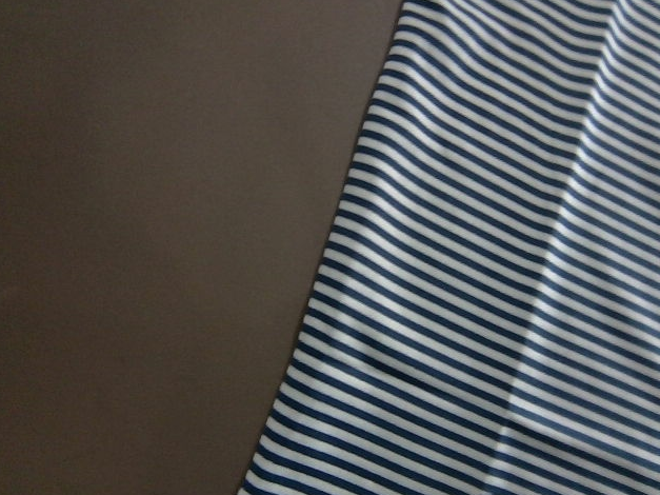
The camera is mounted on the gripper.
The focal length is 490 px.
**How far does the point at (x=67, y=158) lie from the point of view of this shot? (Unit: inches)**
7.0 in.

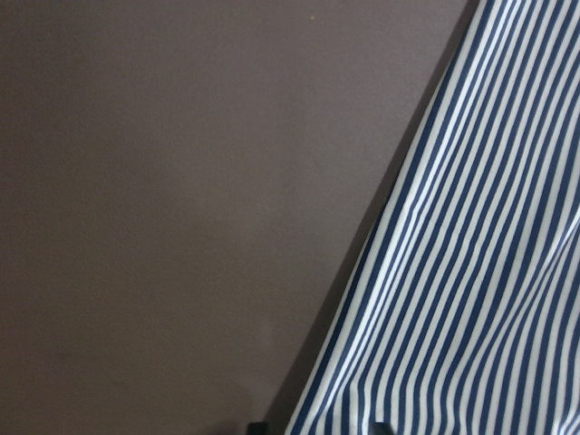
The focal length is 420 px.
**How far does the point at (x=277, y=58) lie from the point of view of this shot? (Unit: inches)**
6.4 in.

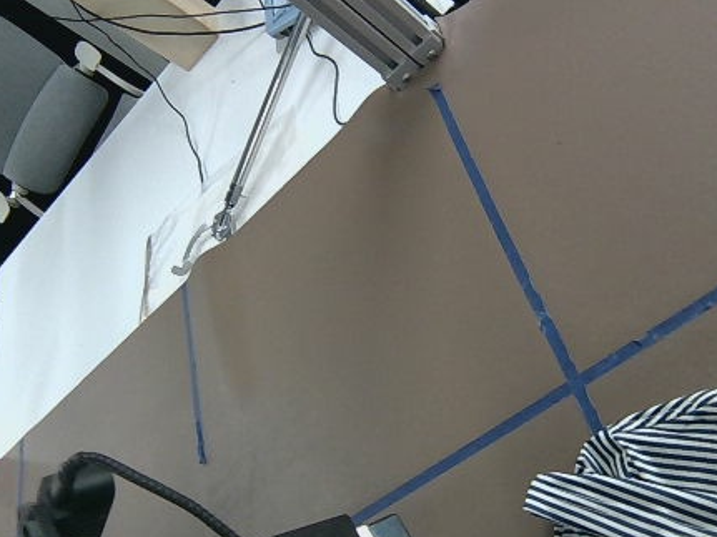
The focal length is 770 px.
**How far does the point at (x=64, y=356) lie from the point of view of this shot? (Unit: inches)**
55.6 in.

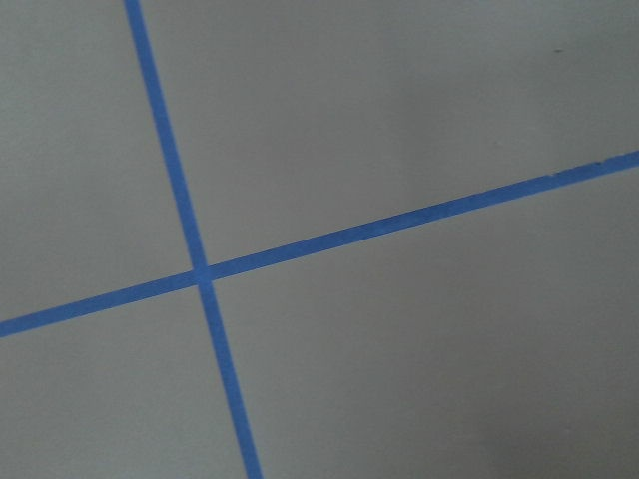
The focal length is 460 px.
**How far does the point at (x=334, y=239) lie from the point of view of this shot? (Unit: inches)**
12.1 in.

